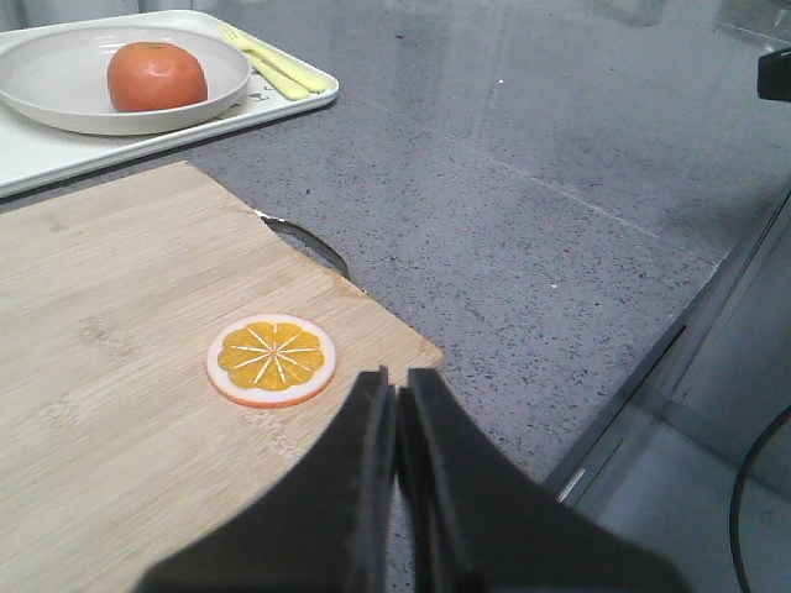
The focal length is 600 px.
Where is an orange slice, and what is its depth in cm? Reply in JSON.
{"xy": [273, 358], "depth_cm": 28.0}
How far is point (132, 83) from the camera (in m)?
0.436
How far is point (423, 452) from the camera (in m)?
0.094
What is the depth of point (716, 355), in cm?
120.5
